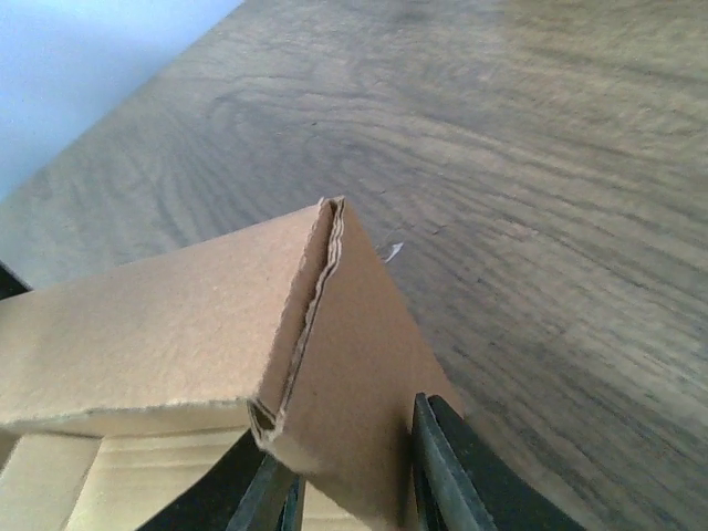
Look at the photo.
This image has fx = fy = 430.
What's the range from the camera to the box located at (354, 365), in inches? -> 3.2 in
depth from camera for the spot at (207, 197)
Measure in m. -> 0.308 m
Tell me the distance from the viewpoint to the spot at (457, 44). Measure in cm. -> 28.1 cm
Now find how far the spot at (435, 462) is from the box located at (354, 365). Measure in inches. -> 0.9 in
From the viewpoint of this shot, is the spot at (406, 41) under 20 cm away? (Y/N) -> N
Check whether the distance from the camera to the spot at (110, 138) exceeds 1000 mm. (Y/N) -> N
